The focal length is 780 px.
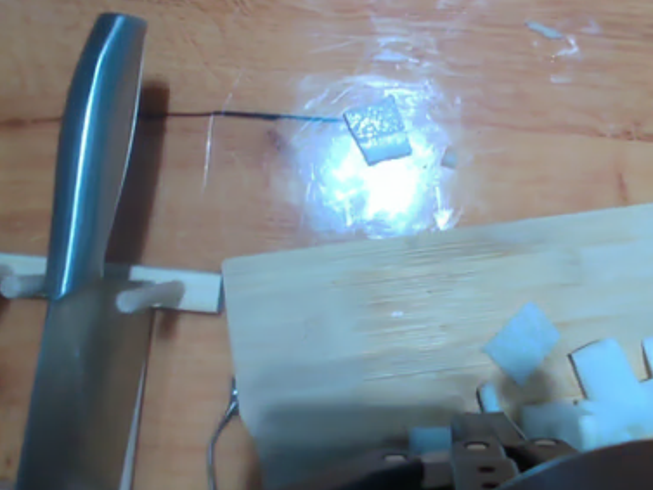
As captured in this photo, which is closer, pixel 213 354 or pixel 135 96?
pixel 135 96

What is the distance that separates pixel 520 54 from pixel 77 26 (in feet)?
0.766

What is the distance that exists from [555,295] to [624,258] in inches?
1.55

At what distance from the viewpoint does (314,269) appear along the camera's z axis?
393 mm

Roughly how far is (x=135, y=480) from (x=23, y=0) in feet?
0.841

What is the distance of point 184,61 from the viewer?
415 mm

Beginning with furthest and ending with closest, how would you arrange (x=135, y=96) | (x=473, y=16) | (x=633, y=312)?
1. (x=473, y=16)
2. (x=633, y=312)
3. (x=135, y=96)

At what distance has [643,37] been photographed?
413 mm

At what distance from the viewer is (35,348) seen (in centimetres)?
41.0

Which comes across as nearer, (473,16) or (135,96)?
(135,96)

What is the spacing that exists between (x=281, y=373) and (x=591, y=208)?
18.3 cm

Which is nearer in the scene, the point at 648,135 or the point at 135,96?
the point at 135,96

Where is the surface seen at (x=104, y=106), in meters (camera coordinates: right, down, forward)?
(-0.088, -0.055, 0.316)

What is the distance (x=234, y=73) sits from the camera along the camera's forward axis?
0.415m

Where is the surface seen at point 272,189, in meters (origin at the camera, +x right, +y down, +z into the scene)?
(-0.028, -0.029, 0.412)

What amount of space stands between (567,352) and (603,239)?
6.0 cm

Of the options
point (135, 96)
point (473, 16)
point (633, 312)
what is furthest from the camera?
point (473, 16)

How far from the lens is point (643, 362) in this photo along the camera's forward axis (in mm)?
386

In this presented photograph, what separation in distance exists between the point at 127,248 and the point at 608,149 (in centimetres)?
25.8

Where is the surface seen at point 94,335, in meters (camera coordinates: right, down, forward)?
(-0.099, 0.039, 0.338)

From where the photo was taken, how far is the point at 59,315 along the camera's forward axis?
0.313m

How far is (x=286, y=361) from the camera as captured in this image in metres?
0.391

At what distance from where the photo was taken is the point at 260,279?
1.289 feet
